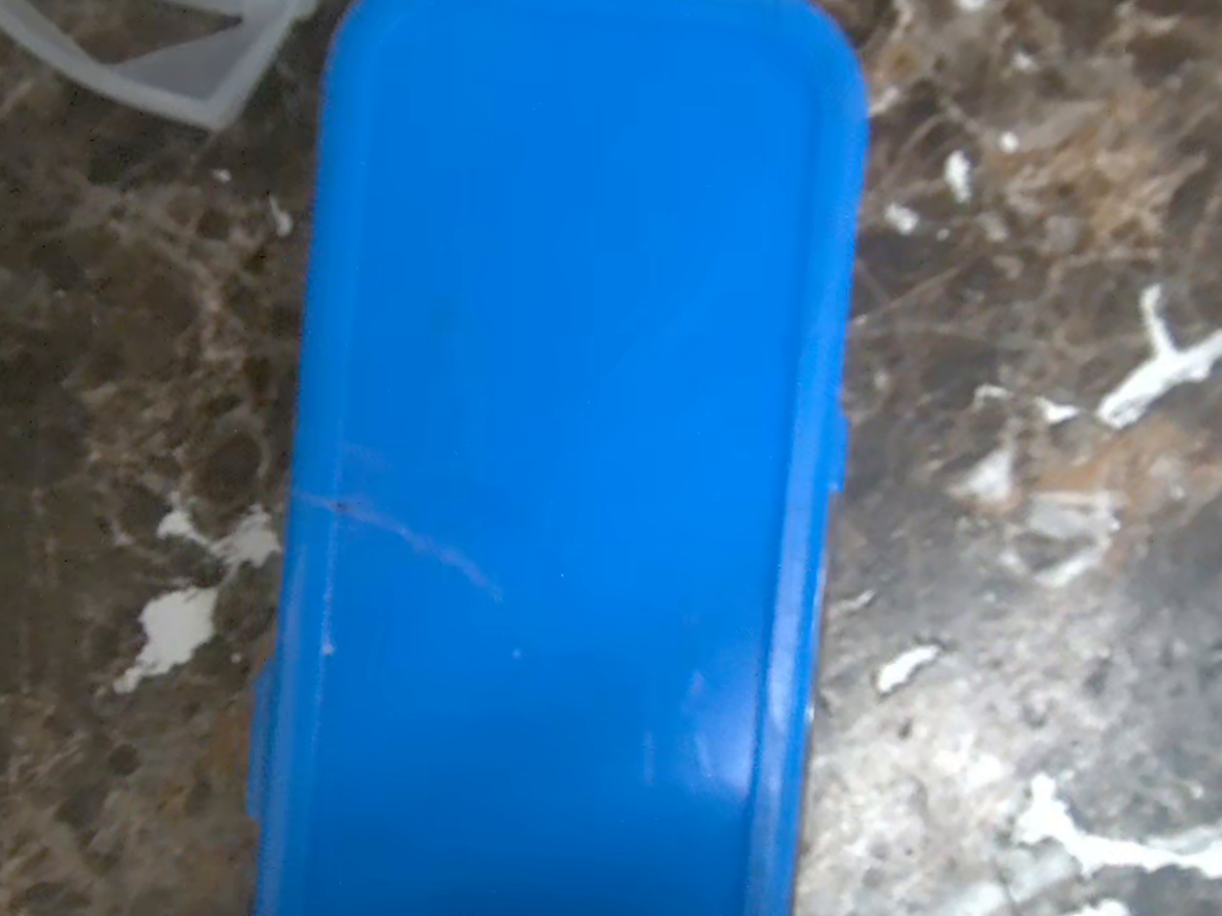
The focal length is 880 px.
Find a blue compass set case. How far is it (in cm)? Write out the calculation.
Location: (560, 524)
Edge pixels: (280, 605), (813, 663)
Size in pixels = √((813 - 280)² + (663 - 605)²) = 536 px
Real size ≈ 4.7 cm
Depth = focal length × real size / size in pixels = 880 × 4.7 / 536 = 7.7 cm
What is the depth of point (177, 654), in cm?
9.8
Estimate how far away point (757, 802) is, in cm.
7.6
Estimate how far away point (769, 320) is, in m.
0.076
